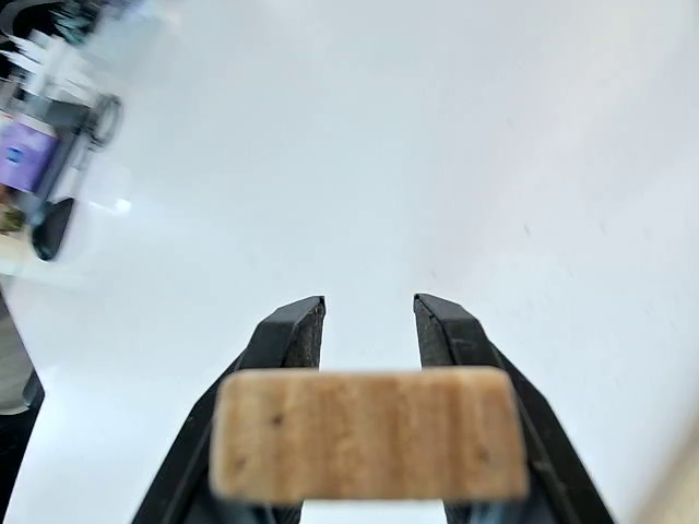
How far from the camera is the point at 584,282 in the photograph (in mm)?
149

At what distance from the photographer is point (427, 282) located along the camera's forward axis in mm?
188

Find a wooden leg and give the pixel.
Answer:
(367, 430)

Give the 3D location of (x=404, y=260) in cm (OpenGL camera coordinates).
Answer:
(2.7, 1.4, -19.9)

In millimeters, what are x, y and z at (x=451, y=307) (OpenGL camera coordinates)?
(24, -6, -86)

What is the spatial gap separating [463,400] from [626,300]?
129mm

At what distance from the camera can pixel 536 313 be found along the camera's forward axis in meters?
0.16

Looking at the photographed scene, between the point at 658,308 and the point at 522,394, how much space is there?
11.5 centimetres

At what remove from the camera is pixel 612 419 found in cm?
13.5

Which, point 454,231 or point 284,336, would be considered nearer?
point 284,336

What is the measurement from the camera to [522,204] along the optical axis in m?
0.17

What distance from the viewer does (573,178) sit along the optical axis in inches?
6.33

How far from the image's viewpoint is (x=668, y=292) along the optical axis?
0.13m

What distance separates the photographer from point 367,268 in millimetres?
211

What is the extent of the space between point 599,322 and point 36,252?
30.06 inches

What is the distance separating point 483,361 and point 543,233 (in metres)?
0.12

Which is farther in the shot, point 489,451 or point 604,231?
point 604,231

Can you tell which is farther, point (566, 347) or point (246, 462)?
point (566, 347)
